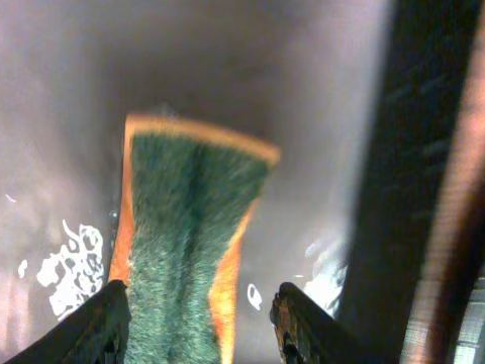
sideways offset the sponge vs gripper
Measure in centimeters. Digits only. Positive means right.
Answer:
-0.1
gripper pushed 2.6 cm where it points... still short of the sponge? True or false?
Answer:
True.
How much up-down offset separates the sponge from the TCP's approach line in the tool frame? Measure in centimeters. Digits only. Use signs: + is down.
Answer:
-2.3
